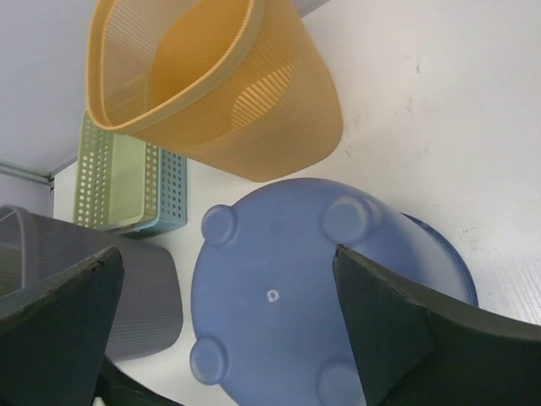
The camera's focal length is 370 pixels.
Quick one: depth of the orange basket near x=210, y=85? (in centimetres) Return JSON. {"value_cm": 33.2}
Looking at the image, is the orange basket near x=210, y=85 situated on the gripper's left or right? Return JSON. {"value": "left"}
